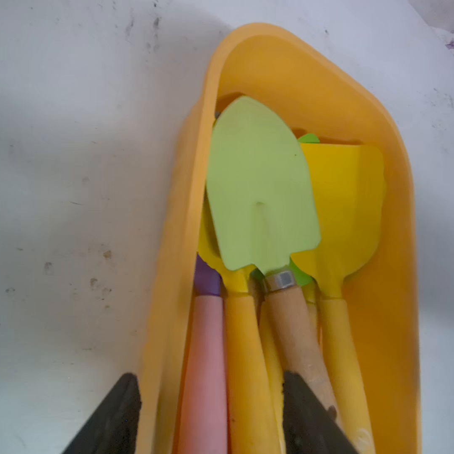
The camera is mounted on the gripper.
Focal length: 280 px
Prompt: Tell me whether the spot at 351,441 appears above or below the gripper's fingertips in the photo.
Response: below

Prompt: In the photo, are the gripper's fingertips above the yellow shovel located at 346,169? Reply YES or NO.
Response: NO

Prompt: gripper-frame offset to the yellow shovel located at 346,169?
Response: right: 0.093 m, then up: 0.031 m, then forward: 0.137 m

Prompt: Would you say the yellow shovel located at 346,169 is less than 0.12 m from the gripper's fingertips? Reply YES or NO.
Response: NO

